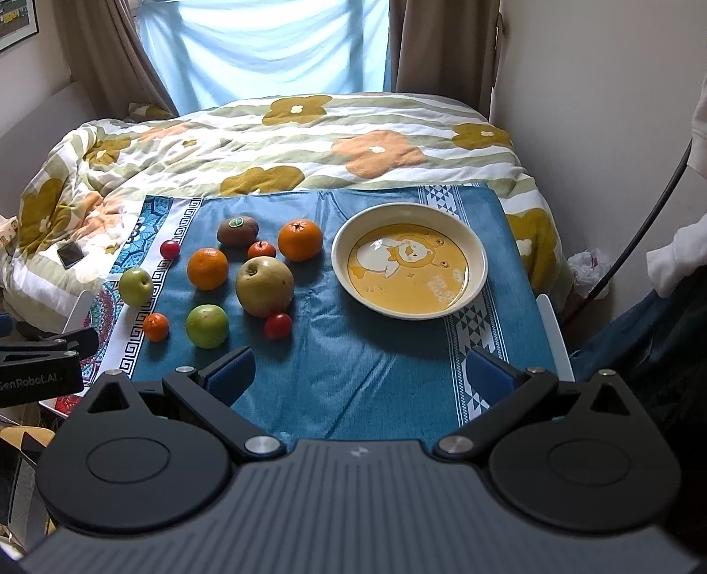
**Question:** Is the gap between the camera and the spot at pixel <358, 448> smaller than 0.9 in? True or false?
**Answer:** false

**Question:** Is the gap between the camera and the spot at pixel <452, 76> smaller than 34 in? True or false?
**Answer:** false

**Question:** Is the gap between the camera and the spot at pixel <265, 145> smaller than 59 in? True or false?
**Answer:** true

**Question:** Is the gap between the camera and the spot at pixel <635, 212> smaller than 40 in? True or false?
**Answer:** true

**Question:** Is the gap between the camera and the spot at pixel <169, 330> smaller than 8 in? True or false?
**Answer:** false

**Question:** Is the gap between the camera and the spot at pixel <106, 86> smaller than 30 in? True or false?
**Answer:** false

